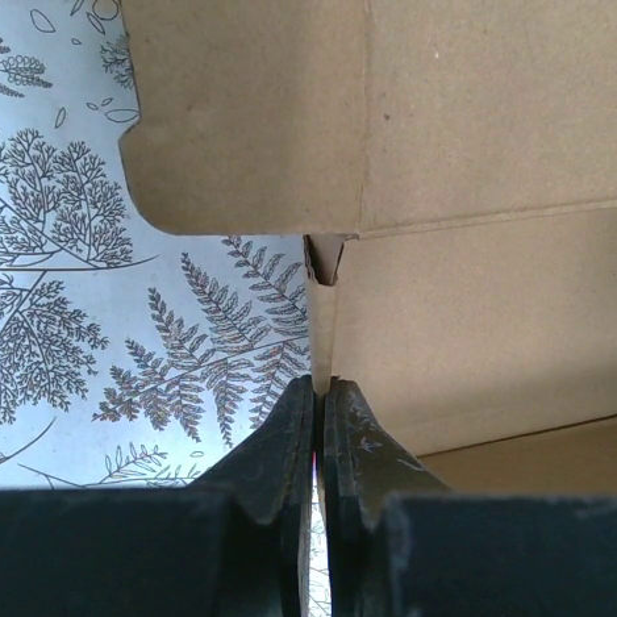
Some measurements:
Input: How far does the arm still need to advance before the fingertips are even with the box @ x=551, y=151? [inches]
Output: Around 0.4in to go.
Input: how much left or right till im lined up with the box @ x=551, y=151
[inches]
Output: Roughly 1.7in right.
